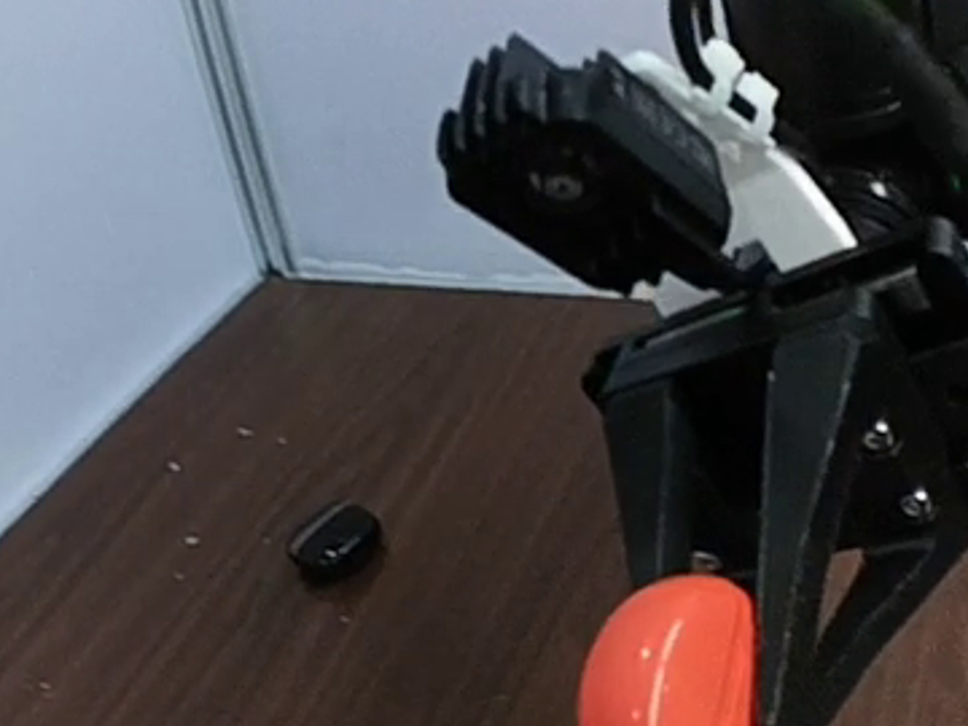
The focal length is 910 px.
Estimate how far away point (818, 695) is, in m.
0.149
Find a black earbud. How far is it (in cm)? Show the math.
Pixel: (332, 536)
Endpoints: (302, 579), (370, 511)
Span in pixels = sqrt((370 - 302)**2 + (579 - 511)**2) = 96 px
Actual span ~ 5.7 cm
Distance from the camera = focal length * actual span / span in pixels = 910 * 5.7 / 96 = 54.0 cm
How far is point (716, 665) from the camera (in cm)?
13.7
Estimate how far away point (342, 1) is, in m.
0.738
